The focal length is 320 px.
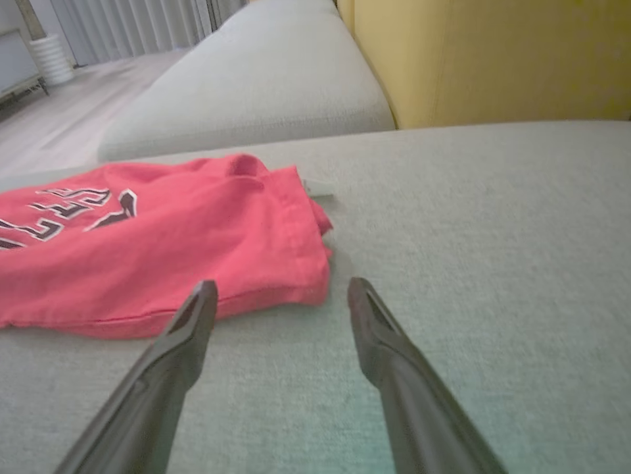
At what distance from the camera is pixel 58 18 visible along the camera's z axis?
3020 millimetres

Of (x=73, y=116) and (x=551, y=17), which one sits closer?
(x=551, y=17)

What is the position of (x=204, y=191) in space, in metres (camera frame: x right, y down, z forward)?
(-0.068, -0.028, 0.194)

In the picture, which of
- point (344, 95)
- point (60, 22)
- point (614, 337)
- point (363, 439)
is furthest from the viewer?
point (60, 22)

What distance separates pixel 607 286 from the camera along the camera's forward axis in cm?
19.0

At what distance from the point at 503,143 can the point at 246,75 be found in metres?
0.512

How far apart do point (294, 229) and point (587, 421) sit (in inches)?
6.24

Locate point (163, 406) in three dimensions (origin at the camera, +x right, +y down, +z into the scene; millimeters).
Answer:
(-31, 35, 61)

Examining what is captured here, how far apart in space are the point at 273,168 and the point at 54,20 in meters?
4.230

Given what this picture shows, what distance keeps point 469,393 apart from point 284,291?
0.098 m

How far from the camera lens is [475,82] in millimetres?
462

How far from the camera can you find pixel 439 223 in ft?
0.776

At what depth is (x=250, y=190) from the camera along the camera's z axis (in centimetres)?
20.2

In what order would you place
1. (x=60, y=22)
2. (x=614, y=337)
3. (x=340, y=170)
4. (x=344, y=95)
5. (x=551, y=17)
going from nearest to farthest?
(x=614, y=337)
(x=340, y=170)
(x=551, y=17)
(x=344, y=95)
(x=60, y=22)

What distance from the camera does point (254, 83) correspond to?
2.040ft

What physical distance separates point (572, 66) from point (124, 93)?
2524 mm

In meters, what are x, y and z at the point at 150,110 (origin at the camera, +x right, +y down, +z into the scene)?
(-0.312, -0.239, 0.597)

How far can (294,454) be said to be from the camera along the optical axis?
13.2 centimetres

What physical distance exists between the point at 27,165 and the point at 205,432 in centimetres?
186.1

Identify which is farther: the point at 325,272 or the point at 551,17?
the point at 551,17

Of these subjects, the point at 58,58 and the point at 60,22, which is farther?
the point at 60,22

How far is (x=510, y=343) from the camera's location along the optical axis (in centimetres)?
16.6

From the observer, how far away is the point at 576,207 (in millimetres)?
244
